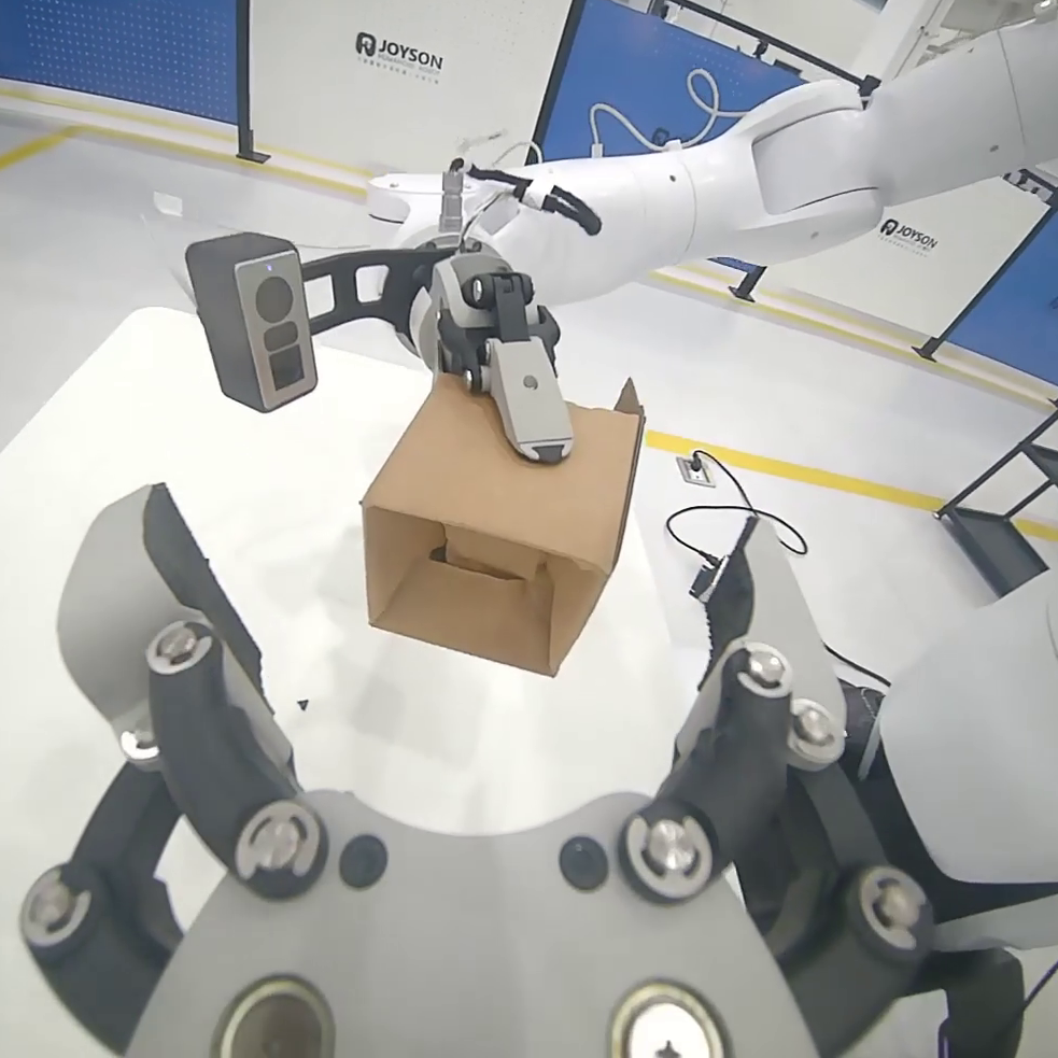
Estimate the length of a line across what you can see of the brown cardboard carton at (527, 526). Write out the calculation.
Actual size: about 7.8 cm
Edge pixels: (371, 482), (616, 551)
Size in pixels = sqrt((616 - 371)^2 + (551 - 482)^2) = 255 px
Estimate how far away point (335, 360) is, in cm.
61.4
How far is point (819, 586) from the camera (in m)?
1.490
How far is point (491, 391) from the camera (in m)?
0.196
